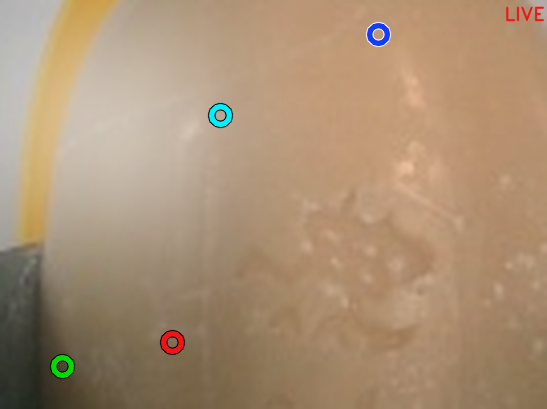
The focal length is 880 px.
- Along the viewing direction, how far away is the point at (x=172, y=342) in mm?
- The point at (x=172, y=342) sits about 69 mm away.
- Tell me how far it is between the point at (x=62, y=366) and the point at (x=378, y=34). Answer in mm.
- Somewhere around 40 mm.
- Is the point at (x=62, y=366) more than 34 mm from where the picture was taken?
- Yes
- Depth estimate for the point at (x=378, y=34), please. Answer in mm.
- Its depth is about 74 mm.
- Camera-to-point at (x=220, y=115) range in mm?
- Close to 71 mm.
